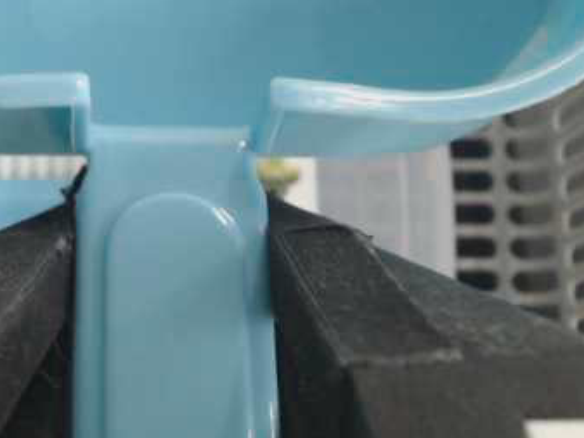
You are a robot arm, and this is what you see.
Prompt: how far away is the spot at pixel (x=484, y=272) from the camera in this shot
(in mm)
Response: Around 428 mm

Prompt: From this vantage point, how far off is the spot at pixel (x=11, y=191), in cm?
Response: Around 35.1 cm

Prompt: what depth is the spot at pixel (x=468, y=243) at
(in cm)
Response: Around 42.8 cm

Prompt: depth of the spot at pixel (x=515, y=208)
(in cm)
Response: Around 43.5 cm

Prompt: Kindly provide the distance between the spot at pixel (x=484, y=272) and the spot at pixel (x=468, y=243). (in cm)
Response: Around 1.3 cm

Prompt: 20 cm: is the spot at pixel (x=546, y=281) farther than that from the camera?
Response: Yep

